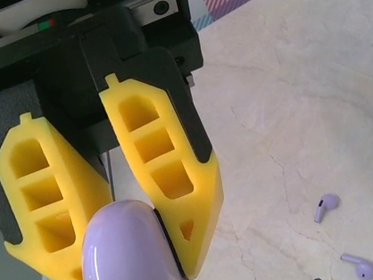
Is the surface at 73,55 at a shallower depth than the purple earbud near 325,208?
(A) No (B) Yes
B
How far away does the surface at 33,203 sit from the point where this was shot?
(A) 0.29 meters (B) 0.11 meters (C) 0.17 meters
B
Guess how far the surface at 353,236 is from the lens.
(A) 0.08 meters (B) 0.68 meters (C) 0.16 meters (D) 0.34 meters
D
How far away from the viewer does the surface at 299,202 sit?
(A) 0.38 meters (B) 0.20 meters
A
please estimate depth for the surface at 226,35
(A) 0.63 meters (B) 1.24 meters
A
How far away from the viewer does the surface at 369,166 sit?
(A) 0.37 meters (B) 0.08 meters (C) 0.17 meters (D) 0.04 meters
A
